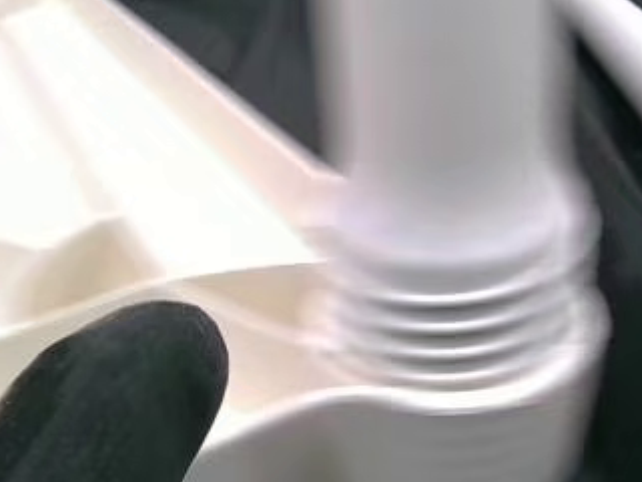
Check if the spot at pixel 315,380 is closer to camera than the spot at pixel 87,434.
no
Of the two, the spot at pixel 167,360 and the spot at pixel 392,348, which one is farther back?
the spot at pixel 392,348
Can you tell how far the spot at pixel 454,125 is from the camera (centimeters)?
11.1 cm
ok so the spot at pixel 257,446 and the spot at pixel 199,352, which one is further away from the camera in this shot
the spot at pixel 257,446
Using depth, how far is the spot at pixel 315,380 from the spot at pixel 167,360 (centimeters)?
5.3 cm
